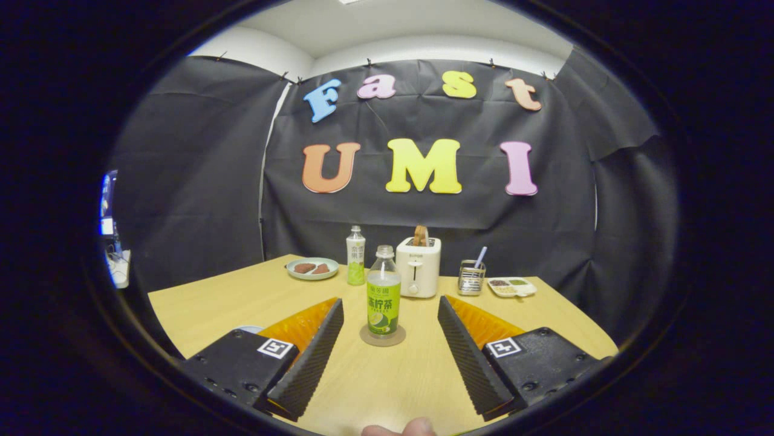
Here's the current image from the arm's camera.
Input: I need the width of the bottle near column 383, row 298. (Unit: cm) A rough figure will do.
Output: 5 centimeters.
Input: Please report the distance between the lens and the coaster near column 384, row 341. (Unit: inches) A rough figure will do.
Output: 12 inches.
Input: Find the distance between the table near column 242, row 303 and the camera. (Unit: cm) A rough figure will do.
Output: 33 centimeters.
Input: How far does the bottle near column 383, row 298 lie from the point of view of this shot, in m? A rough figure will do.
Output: 0.29 meters.
